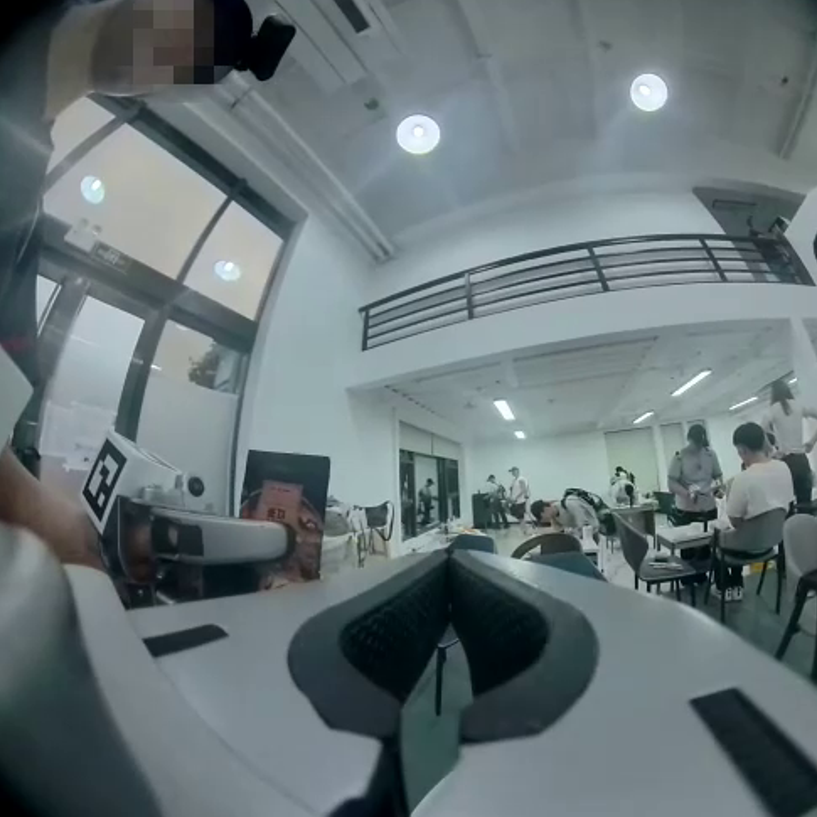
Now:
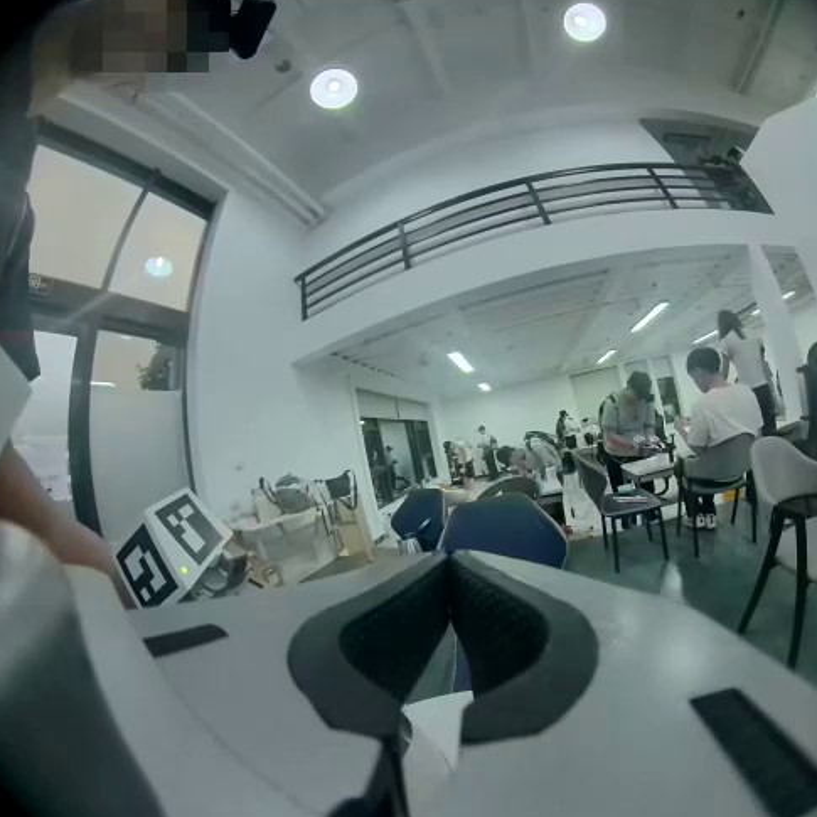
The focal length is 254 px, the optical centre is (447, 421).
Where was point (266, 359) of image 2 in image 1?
[324, 381]
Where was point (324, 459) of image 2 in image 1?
[362, 485]
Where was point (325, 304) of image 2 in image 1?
[386, 338]
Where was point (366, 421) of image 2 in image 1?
[403, 454]
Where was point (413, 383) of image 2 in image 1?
[451, 422]
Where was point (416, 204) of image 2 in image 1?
[483, 257]
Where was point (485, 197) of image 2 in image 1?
[549, 258]
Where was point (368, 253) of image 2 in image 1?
[433, 297]
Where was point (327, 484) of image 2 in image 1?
[366, 512]
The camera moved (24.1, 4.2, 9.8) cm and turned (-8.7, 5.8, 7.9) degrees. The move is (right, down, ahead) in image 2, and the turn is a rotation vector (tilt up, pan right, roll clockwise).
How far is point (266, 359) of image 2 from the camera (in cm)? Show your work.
Match in image 1: (324, 381)
Lens distortion: too large to triangulate
Estimated depth ~ 262.1 cm
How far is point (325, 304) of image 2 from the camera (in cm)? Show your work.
Match in image 1: (386, 338)
Lens distortion: too large to triangulate
Estimated depth ~ 309.2 cm
